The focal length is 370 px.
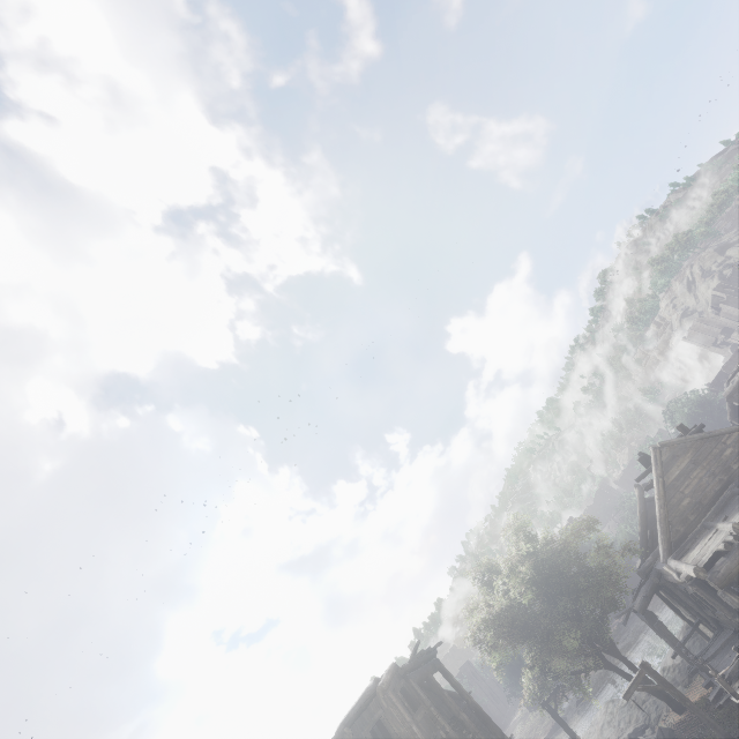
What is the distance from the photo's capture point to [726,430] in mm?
17125

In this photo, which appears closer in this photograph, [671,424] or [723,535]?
[723,535]

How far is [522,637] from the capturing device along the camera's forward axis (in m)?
24.4

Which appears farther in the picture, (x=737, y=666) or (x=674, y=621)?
(x=674, y=621)

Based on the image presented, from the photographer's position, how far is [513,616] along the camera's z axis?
25.3m

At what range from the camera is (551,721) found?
48.8 m

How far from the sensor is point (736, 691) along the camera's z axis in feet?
42.0

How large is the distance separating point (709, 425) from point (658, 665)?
121ft

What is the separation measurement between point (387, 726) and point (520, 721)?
252ft

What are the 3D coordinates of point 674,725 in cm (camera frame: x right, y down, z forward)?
(1767, 2061, 2138)

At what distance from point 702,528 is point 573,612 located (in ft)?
42.5

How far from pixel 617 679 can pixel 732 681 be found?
4301 centimetres

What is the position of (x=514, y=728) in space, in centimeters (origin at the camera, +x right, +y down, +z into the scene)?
(2679, 6628, 6831)

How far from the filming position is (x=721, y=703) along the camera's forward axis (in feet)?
42.5

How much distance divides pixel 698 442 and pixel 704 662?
882 centimetres

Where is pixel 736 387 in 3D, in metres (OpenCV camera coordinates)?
(23.80, 1.16, 23.98)

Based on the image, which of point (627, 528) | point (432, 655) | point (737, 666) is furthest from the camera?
point (627, 528)

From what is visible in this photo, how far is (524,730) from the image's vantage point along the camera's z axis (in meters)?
56.3

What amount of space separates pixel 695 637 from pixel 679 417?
151ft

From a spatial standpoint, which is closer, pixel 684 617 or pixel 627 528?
pixel 684 617

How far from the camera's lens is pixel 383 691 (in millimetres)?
16062

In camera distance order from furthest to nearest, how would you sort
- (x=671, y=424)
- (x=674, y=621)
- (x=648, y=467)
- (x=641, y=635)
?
(x=671, y=424)
(x=641, y=635)
(x=674, y=621)
(x=648, y=467)

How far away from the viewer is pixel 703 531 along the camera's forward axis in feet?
51.6
